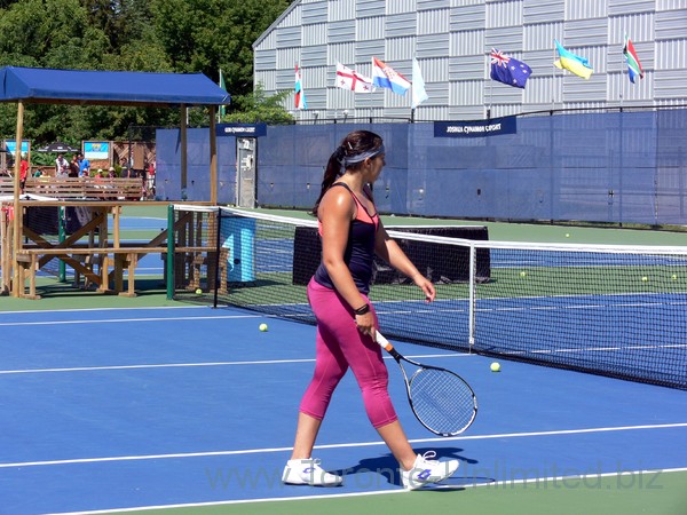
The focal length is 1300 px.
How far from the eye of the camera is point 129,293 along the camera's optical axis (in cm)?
1620

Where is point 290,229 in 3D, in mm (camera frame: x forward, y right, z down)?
(30406, -1245, -656)

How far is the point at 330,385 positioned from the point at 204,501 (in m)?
0.87

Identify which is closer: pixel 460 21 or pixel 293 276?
pixel 293 276

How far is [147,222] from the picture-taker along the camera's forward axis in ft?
111

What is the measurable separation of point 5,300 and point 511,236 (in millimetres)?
14441

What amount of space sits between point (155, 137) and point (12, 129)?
14583mm

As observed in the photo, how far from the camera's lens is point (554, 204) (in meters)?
32.5

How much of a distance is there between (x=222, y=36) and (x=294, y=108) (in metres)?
16.5

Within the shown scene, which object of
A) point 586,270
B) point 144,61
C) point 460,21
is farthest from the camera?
point 144,61

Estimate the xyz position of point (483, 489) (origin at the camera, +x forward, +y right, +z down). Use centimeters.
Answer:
(660, 71, 118)

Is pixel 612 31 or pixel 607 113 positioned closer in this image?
pixel 607 113

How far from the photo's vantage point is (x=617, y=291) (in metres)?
17.1

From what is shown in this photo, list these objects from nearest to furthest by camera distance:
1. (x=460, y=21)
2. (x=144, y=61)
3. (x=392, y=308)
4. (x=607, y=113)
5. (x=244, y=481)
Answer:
(x=244, y=481) → (x=392, y=308) → (x=607, y=113) → (x=460, y=21) → (x=144, y=61)

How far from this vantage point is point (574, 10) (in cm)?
4100

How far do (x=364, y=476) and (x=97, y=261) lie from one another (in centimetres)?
1052

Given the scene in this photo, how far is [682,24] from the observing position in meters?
37.6

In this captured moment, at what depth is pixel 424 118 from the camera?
4678 centimetres

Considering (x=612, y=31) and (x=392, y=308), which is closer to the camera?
(x=392, y=308)

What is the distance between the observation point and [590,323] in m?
13.8

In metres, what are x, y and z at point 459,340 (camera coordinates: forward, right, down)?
(12.49, 1.12, 0.80)

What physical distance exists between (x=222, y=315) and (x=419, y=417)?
7.89m

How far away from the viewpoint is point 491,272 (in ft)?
65.0
